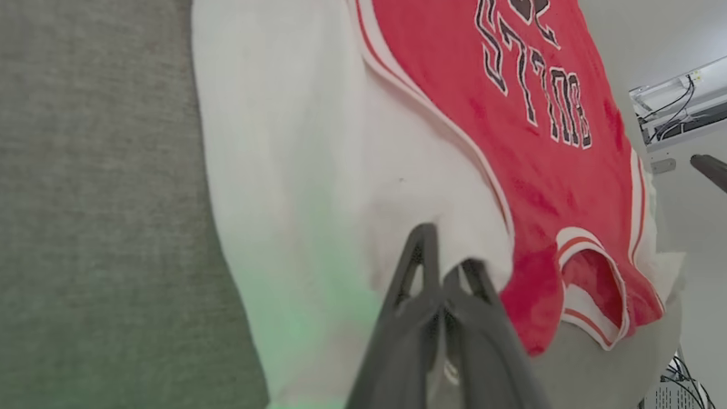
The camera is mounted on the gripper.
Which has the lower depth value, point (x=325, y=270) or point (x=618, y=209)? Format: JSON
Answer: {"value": "point (x=325, y=270)"}
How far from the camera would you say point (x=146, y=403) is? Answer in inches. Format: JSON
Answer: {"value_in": 4.3}
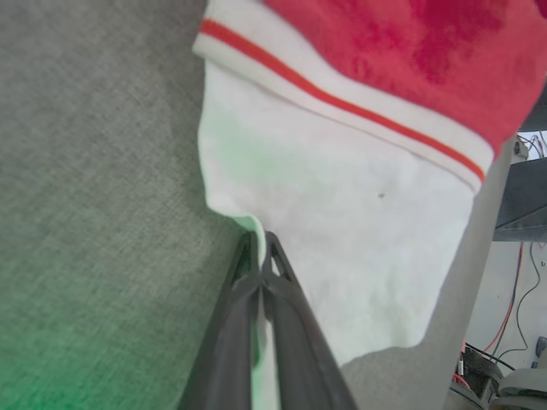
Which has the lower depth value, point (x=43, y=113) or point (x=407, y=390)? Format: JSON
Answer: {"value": "point (x=43, y=113)"}
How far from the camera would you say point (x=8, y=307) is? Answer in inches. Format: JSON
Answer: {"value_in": 2.4}
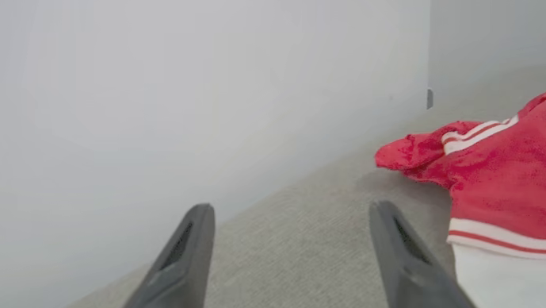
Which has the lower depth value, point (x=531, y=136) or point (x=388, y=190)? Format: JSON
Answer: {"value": "point (x=531, y=136)"}
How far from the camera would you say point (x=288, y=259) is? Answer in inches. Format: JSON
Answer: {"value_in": 11.1}
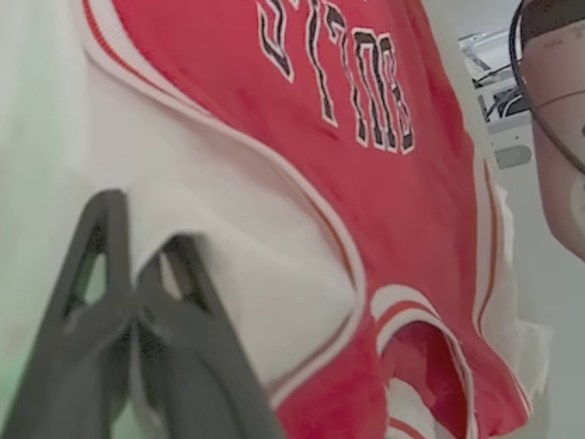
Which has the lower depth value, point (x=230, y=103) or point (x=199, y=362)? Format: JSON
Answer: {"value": "point (x=199, y=362)"}
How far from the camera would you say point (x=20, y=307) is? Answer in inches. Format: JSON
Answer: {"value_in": 4.6}
